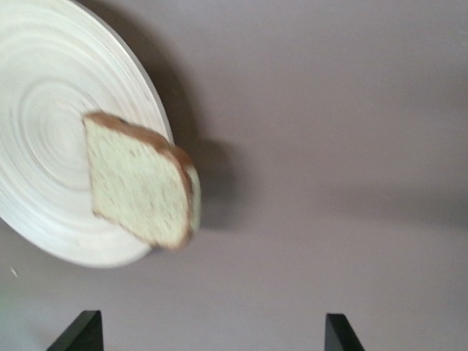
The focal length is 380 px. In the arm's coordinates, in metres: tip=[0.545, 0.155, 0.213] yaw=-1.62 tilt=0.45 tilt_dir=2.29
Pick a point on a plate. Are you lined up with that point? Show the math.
Plate: at (27, 62)
Going straight down, the gripper lands at: (302, 159)
Error right in the image ≈ -0.281 m
Error up in the image ≈ 0.080 m
Image right, in the arm's axes = (cos(yaw), sin(yaw)) = (cos(-1.62), sin(-1.62)) = (-0.049, -0.999)
Image up, in the arm's axes = (-sin(yaw), cos(yaw)) = (0.999, -0.049)
Move = error right * image right + error up * image up = -0.281 * (-0.049, -0.999) + 0.080 * (0.999, -0.049) = (0.094, 0.277) m
Target = tip + move = (0.545, 0.155) + (0.094, 0.277) = (0.639, 0.432) m
Distance to move = sqrt(0.094^2 + 0.277^2) = 0.293 m
Lined up (within 0.02 m)? 0.293 >= 0.02, so no
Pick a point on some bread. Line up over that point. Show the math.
Bread: at (145, 177)
Going straight down, the gripper lands at: (302, 159)
Error right in the image ≈ -0.131 m
Error up in the image ≈ -0.011 m
Image right, in the arm's axes = (cos(yaw), sin(yaw)) = (cos(-1.62), sin(-1.62)) = (-0.049, -0.999)
Image up, in the arm's axes = (-sin(yaw), cos(yaw)) = (0.999, -0.049)
Move = error right * image right + error up * image up = -0.131 * (-0.049, -0.999) + (-0.011) * (0.999, -0.049) = (-0.005, 0.131) m
Target = tip + move = (0.545, 0.155) + (-0.005, 0.131) = (0.540, 0.286) m
Distance to move = sqrt((-0.005)^2 + 0.131^2) = 0.131 m
Already lined up (within 0.02 m)? 0.131 >= 0.02, so no
